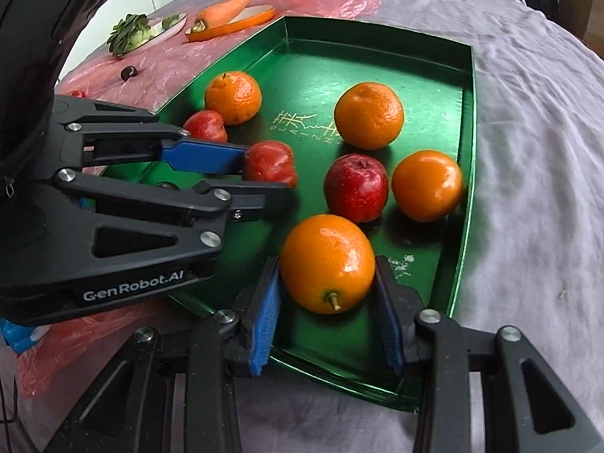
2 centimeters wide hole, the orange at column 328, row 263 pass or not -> No
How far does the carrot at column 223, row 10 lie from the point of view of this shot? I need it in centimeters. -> 40.1 centimeters.
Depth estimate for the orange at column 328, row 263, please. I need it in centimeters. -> 9.7 centimeters.
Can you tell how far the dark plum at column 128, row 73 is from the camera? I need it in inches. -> Somewhere near 12.8 inches.
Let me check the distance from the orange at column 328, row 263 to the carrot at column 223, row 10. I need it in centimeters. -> About 50.0 centimeters, straight-line.
